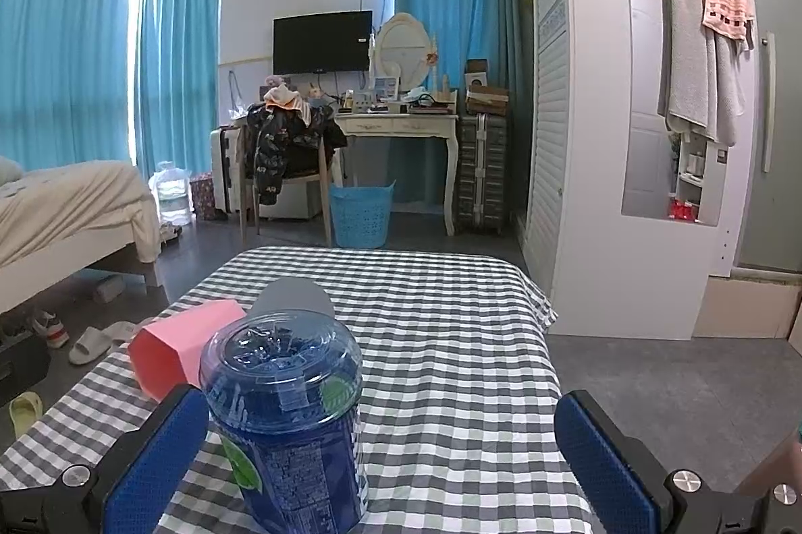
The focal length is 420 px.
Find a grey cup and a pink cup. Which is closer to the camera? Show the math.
Grey cup: at (292, 299), depth ≈ 30.6 cm
Pink cup: at (181, 347), depth ≈ 25.4 cm
Compare the depths: 25.4 < 30.6
Answer: pink cup
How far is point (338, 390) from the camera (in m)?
0.16
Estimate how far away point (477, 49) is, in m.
2.36
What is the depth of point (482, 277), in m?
0.50
